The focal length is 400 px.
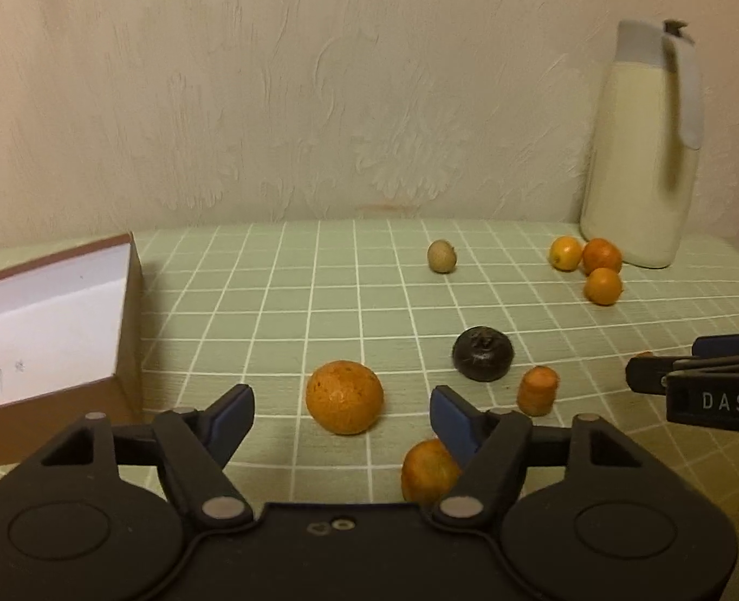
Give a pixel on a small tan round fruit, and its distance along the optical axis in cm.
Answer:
(442, 255), 33.9 cm

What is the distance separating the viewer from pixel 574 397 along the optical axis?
8.82 inches

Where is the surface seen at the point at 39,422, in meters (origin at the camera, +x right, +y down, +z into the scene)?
(-0.169, 0.065, 0.150)

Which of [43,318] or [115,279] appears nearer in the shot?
[43,318]

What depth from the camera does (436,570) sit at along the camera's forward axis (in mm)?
48

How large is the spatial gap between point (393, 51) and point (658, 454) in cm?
42.9

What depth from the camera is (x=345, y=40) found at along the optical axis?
364mm

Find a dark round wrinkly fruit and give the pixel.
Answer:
(483, 353)

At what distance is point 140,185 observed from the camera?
424 millimetres

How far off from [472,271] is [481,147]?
178mm

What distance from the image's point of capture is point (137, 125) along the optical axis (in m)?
0.39

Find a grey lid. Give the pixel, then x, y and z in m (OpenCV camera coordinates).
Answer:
[640,44], at (0.279, -0.253, 0.276)

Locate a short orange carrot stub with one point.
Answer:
(538, 390)

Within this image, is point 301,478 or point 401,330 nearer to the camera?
point 301,478

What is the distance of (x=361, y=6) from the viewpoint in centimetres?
34.3

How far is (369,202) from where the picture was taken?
0.46 m

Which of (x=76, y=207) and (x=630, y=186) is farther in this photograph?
(x=76, y=207)

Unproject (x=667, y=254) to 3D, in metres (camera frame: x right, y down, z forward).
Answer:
(0.338, -0.050, 0.363)

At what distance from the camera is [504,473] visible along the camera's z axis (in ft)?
0.24

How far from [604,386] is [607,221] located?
23.2cm

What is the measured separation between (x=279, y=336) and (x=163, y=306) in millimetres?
112
